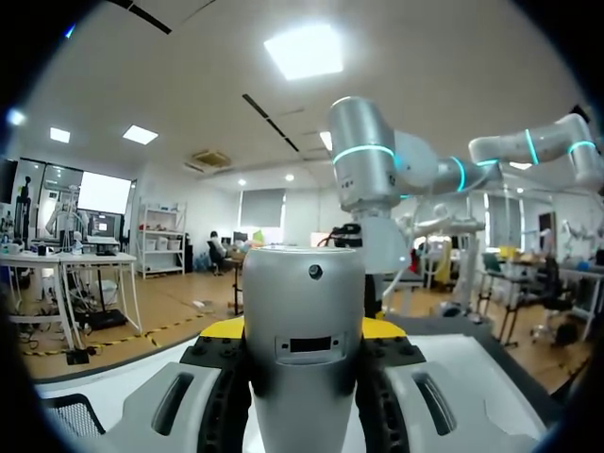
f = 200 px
- How far from the camera would you say the probe at (304, 282) is in m? Just the number.
= 0.07
- How far from the camera would you say the spot at pixel (410, 272) is in m? Just the number.
= 1.56
- How far from the camera would you say the spot at pixel (310, 187) is in m? Just the number.
= 5.04
- How far from the camera would you say the spot at pixel (227, 175) is in m? Just the number.
= 4.46
